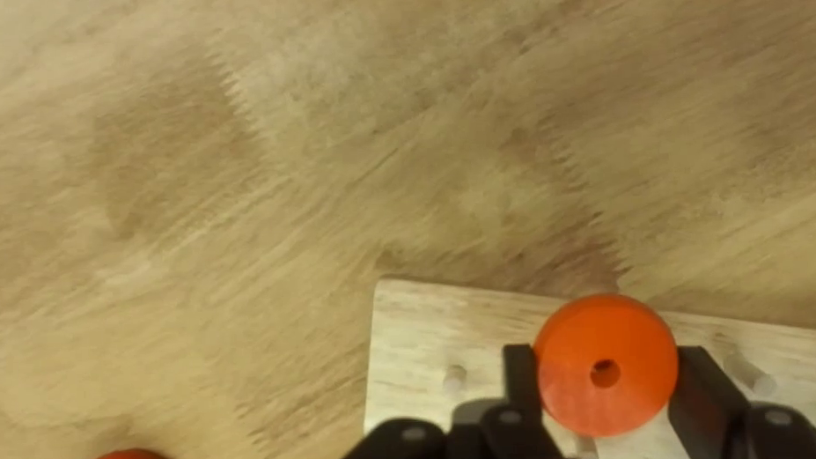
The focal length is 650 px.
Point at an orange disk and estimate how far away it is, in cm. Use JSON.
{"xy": [606, 352], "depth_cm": 15.9}
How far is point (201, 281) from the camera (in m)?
0.209
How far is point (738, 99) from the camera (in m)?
0.188
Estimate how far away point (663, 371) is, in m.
0.161
